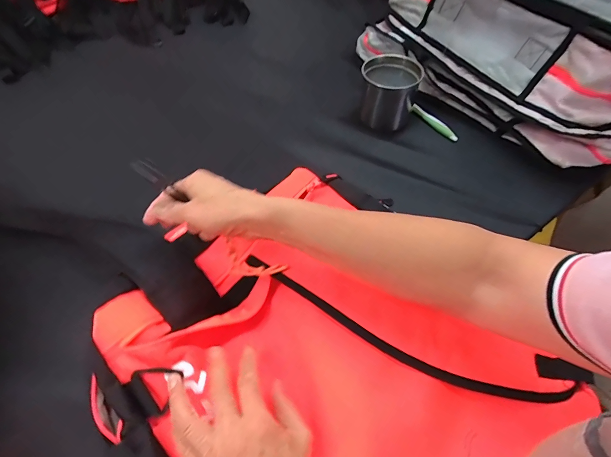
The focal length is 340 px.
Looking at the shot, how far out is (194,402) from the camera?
1.044 feet

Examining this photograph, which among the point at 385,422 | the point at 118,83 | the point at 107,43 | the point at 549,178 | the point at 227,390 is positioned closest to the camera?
the point at 227,390

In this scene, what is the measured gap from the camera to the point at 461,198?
20.75 inches

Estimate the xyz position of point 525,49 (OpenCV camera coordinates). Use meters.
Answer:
(0.351, -0.286, 0.542)

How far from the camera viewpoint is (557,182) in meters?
0.55

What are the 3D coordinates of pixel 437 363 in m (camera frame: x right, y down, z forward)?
(0.140, 0.142, 0.359)

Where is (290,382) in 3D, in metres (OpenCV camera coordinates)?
(-0.016, 0.162, 0.357)

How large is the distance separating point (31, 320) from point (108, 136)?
16.60 inches

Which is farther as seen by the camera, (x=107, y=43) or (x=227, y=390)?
(x=107, y=43)

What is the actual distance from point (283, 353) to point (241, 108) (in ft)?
1.55

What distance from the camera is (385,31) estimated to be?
0.70 m

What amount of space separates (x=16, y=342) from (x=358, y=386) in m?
0.40

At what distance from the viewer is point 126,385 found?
1.002 feet

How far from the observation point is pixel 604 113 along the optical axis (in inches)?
19.67

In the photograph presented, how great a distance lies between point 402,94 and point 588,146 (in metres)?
0.29

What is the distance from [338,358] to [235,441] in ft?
0.44

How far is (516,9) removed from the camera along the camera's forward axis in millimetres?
529

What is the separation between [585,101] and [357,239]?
449mm

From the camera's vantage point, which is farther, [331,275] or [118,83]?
[118,83]

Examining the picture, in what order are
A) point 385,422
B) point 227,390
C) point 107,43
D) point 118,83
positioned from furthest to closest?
point 107,43 > point 118,83 > point 385,422 > point 227,390

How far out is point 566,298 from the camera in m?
0.23

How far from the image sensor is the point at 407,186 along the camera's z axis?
0.55 metres

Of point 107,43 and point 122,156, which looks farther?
point 107,43
